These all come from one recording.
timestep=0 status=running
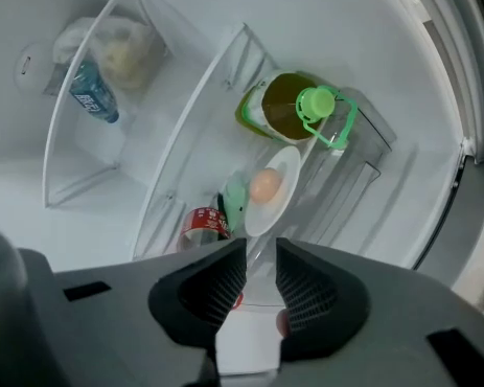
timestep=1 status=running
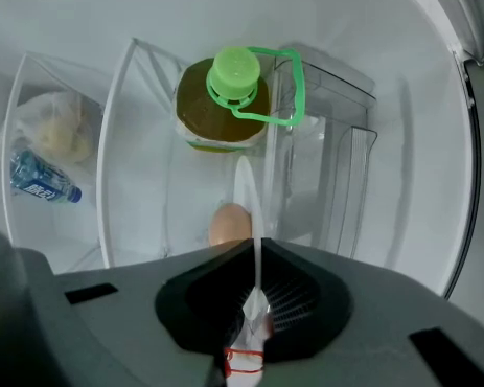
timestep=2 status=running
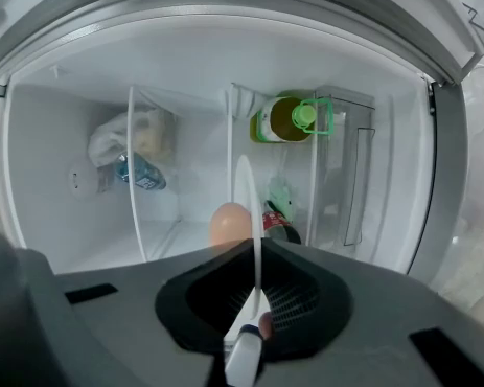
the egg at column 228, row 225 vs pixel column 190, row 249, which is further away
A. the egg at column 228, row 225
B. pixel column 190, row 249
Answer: B
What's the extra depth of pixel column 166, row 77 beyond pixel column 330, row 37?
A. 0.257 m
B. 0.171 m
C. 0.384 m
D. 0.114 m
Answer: D
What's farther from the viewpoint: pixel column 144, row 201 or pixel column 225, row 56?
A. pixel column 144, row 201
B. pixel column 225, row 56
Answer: A
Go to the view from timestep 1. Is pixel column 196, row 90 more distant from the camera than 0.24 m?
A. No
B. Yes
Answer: A
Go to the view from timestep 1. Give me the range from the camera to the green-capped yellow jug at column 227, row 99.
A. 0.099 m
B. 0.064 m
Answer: A
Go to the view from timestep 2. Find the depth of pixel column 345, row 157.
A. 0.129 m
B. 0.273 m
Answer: B
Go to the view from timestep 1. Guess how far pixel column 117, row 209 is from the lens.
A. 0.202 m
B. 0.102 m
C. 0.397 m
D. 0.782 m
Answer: C
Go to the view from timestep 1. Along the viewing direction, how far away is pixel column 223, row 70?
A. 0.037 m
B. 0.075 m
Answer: B
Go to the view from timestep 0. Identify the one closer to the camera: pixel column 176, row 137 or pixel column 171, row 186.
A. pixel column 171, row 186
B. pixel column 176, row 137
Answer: B
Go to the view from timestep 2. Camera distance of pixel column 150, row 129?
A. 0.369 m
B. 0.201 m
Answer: A
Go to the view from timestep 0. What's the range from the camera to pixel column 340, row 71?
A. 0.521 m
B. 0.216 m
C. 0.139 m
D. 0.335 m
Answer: C
